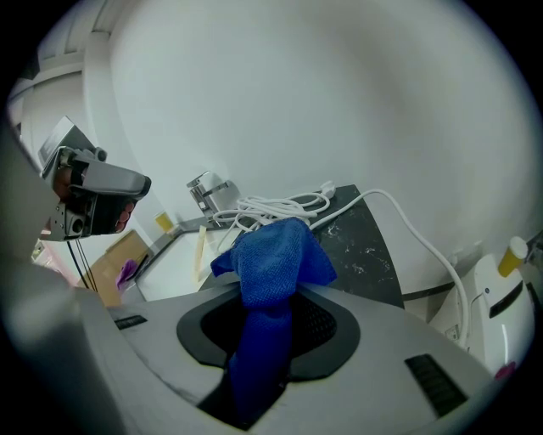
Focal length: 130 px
(1) which one is more distant pixel x=348, y=192 or pixel x=157, y=159
Solution: pixel x=157, y=159
(2) In three-dimensional space, how far apart are pixel x=189, y=165 and pixel x=333, y=110? Answer in cm.
Solution: 56.6 centimetres
(3) Tell me the distance between the camera and pixel x=250, y=161. Answer in cm.
Solution: 39.6 centimetres
(4) Work out how far pixel x=189, y=165 is from the camera's viewpoint. Answer in cm.
Solution: 48.2 centimetres
(5) Along the camera's viewing axis, how much farther is pixel x=256, y=126 than pixel x=320, y=117? Answer in cm.
Solution: 6.2 centimetres
(6) What depth would a depth sensor at the camera report for pixel x=333, y=110? Answer in cm.
Solution: 24.1 centimetres
(7) Work out how far pixel x=157, y=159 is from pixel x=320, y=117. Answer in cm.
Solution: 79.4 centimetres
(8) Can you measure pixel x=348, y=192 to pixel x=256, y=126? Answer in cm.
Solution: 31.8 centimetres
